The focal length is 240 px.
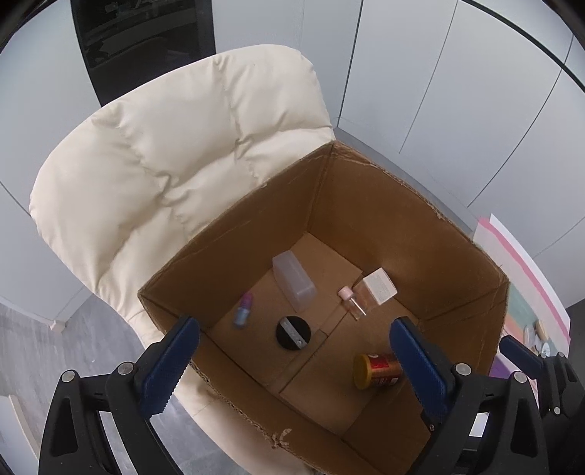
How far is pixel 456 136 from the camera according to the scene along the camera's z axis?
80.7 cm

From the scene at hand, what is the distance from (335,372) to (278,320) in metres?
0.12

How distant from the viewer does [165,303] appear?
0.625ft

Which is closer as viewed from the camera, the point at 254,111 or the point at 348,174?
the point at 348,174

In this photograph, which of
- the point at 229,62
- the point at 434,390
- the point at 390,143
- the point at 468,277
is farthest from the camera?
the point at 390,143

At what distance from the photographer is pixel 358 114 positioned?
1.17 m

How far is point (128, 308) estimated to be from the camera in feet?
0.82

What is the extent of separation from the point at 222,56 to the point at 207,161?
6.94 inches

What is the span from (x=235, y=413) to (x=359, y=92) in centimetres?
136.0

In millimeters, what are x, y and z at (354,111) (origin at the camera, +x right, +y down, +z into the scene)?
(344, -715, 1169)

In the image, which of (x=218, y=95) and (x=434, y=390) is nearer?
(x=434, y=390)

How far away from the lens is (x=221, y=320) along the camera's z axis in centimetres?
35.1

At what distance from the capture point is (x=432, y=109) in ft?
2.68

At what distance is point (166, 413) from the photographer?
1.803 feet

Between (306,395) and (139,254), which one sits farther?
(306,395)

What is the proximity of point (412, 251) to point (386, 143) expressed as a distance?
1.07 m

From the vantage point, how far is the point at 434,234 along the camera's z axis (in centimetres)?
25.1

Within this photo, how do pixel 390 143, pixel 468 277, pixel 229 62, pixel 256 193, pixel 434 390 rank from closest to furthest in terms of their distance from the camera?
pixel 434 390
pixel 256 193
pixel 468 277
pixel 229 62
pixel 390 143

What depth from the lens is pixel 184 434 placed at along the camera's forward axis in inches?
20.51

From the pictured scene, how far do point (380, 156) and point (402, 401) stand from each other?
123.7cm

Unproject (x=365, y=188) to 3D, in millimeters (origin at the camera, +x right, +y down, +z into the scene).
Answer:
(93, -62, 286)

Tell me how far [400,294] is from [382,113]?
40.86 inches

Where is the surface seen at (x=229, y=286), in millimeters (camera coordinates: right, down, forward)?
(-84, 65, 303)
